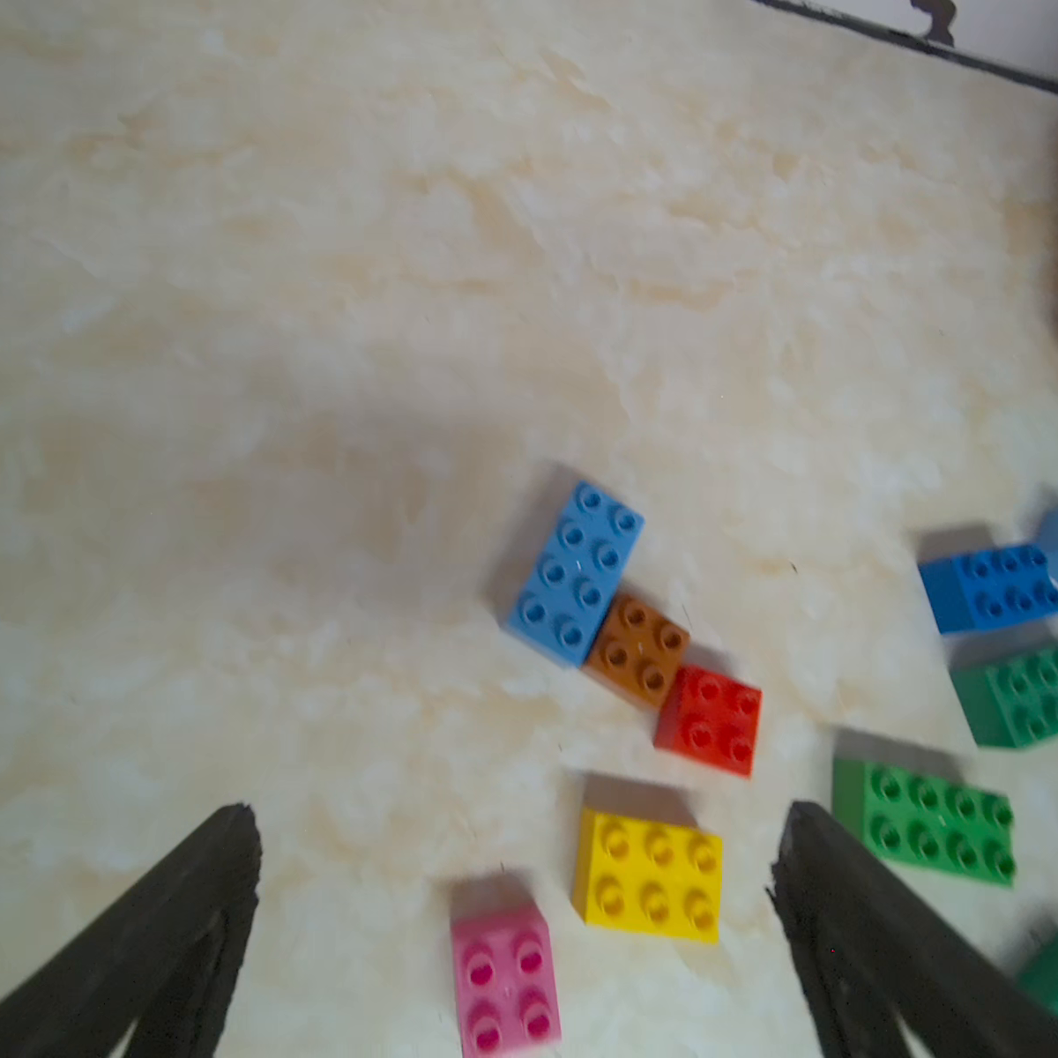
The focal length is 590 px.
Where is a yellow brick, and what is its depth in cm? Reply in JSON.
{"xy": [649, 868], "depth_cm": 20.1}
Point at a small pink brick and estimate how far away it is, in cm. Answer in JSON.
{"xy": [502, 945], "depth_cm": 18.6}
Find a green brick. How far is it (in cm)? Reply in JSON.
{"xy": [920, 821], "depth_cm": 22.5}
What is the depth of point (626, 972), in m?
0.21
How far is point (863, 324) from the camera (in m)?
0.31
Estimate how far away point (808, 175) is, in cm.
33.1
